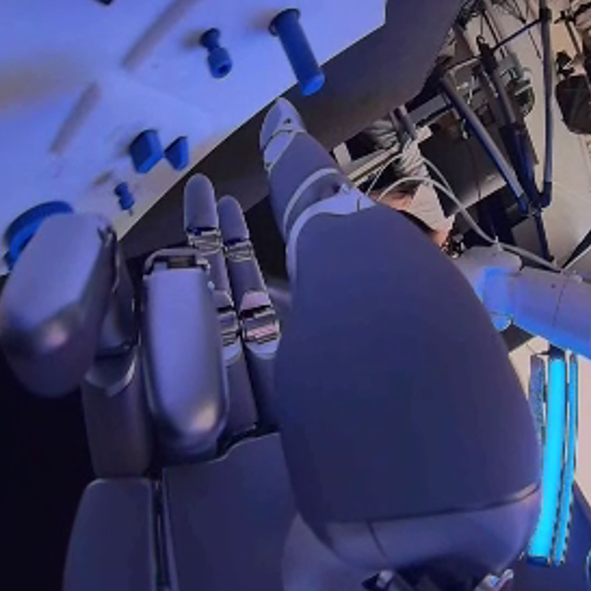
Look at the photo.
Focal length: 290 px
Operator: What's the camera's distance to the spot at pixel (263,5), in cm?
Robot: 13
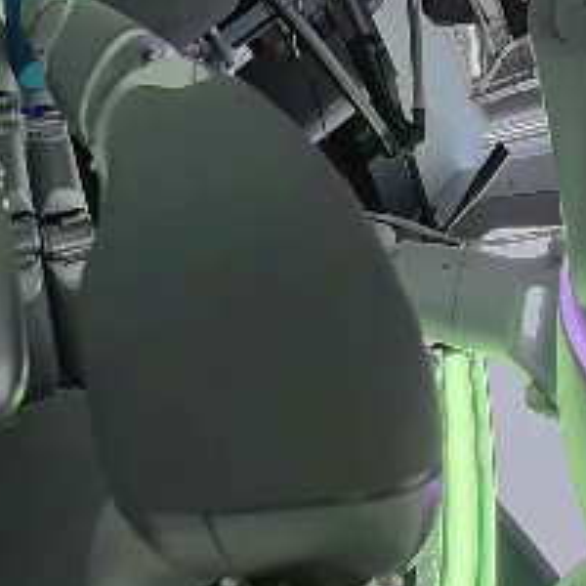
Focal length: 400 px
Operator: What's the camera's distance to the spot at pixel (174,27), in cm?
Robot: 41
